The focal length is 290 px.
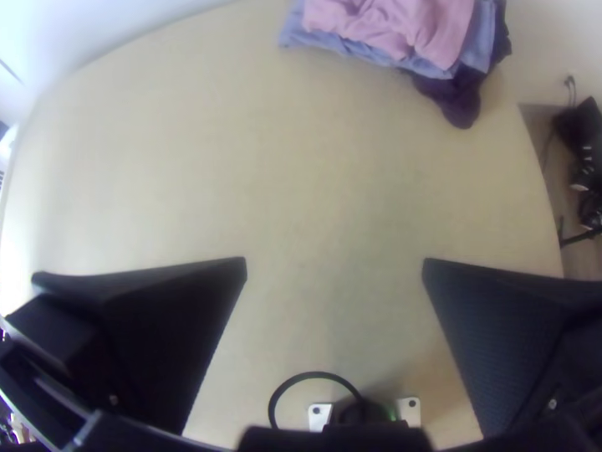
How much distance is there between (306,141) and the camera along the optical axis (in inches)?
13.01

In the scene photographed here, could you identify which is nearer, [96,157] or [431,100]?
[431,100]

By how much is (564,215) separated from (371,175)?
1.359 m

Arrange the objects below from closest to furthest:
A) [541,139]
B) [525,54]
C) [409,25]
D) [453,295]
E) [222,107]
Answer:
[453,295]
[409,25]
[222,107]
[525,54]
[541,139]

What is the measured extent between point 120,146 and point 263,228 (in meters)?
0.300

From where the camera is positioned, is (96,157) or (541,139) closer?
(96,157)

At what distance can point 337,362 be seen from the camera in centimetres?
27.3

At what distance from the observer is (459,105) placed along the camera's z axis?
0.274m

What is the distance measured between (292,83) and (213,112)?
11.7 centimetres

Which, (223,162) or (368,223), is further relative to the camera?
(223,162)

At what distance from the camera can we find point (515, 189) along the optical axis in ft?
0.878

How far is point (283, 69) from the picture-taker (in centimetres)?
36.2

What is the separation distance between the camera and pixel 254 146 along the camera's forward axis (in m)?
0.342

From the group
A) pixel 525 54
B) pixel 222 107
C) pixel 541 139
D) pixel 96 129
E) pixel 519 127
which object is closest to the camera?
pixel 519 127

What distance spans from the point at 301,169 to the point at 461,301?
267 millimetres

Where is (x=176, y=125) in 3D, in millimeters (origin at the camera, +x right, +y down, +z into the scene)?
(-187, -140, 377)

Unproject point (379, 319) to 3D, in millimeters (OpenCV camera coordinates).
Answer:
(76, 96, 274)

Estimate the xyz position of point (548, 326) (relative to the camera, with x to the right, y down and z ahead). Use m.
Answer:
(0.050, 0.024, 0.041)

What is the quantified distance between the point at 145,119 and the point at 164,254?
0.226 m

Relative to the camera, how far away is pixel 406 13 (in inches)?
8.86

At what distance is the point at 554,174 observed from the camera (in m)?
1.005

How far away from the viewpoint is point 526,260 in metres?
0.250

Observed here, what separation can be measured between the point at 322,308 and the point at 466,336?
221 millimetres
